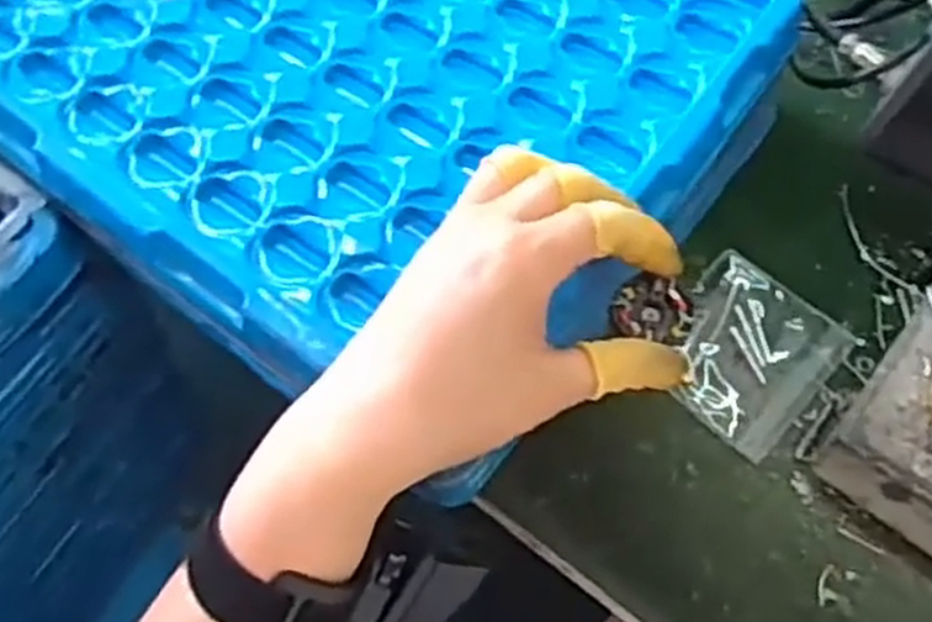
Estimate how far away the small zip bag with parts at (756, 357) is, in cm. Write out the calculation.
Opposite edges: (693, 289), (824, 387)
Physical span ≈ 7.4 cm
Span in the image = √((824 - 693)² + (387 - 289)²) = 164 px
Focal length ≈ 990 px
Depth = focal length · physical span / span in the image = 990 · 7.4 / 164 = 44.7 cm
